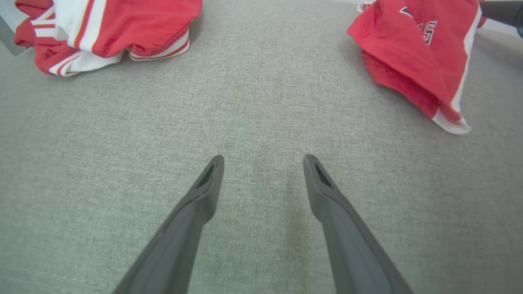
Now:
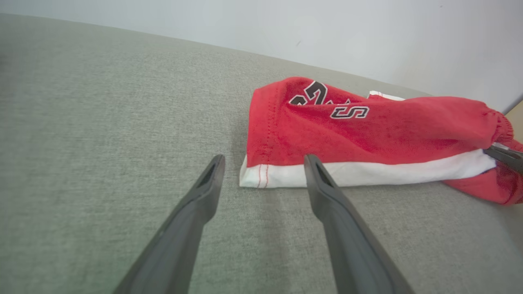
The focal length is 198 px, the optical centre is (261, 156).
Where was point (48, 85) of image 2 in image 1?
[235, 17]
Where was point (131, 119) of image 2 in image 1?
[289, 34]
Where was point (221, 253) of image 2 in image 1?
[354, 104]
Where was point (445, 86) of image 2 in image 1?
out of view
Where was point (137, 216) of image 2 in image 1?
[303, 78]
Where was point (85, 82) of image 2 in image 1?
[255, 16]
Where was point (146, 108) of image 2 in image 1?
[296, 29]
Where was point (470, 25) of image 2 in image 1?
out of view
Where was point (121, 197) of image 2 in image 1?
[293, 69]
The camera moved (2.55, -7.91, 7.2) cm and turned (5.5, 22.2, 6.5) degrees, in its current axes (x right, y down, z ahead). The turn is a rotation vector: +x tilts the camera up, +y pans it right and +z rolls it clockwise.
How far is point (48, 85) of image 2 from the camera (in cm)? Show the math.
Same point in image 1: (235, 17)
Lens distortion: too large to triangulate
Depth ≈ 13.5 cm
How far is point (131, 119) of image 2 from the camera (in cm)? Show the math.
Same point in image 1: (289, 34)
Lens distortion: small
With the camera's turn undone = (289, 34) rotated by (-5.5, -22.2, -6.5) degrees = (199, 57)
Parallax in x = 199 − 131 = 68 px
Pixels from centre = 199 − 261 = -62 px
Depth = (focal length × move right − pixels from centre × move ahead) ÷ parallax = (198 × 2.55 − (-62) × 7.2) ÷ 68 = (504.9 − (-446.4)) ÷ 68 = 951.3 ÷ 68 = 14.0 cm
